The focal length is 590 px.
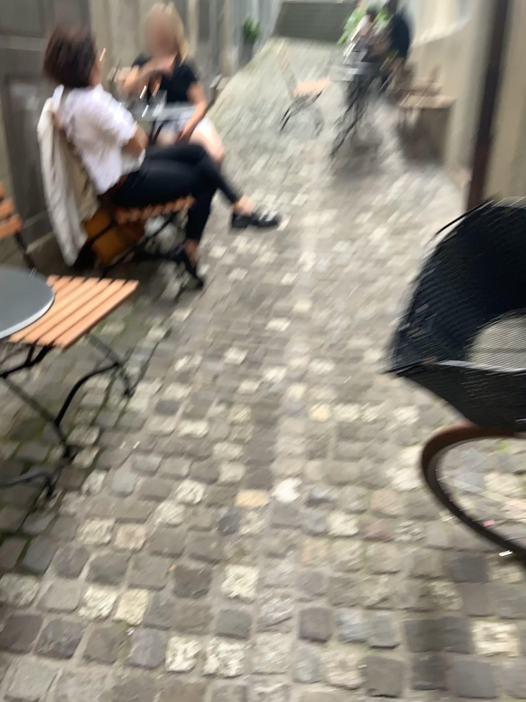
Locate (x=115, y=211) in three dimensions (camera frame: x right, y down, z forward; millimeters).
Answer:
(-717, -645, 2867)

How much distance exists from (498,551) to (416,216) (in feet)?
9.41

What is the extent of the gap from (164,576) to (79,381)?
919mm

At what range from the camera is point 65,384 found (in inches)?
90.7

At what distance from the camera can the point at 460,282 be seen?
112 centimetres

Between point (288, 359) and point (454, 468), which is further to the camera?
point (288, 359)

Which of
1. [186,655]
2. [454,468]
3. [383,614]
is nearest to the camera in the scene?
[186,655]

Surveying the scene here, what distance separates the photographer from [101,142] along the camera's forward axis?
2.71m

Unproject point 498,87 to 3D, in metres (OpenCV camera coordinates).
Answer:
(1.40, -1.51, 3.47)

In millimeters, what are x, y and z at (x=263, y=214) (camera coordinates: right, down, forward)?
(6, -675, 3064)

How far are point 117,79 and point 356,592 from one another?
3089mm

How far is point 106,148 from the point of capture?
2.72m

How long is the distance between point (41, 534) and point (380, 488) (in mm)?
1042

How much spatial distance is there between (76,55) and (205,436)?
178 cm

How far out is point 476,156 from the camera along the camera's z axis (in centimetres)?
379

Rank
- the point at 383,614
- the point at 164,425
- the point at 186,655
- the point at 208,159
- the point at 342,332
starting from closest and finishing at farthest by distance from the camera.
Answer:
the point at 186,655
the point at 383,614
the point at 164,425
the point at 342,332
the point at 208,159

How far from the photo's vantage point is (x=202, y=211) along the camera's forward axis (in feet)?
9.91

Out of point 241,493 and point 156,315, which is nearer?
point 241,493

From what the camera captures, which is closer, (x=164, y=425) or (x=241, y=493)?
(x=241, y=493)

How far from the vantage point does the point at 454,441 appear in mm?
1788

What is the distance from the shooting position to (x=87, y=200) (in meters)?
3.06

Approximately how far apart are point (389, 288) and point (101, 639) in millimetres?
2298

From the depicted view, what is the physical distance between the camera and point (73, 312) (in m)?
1.89
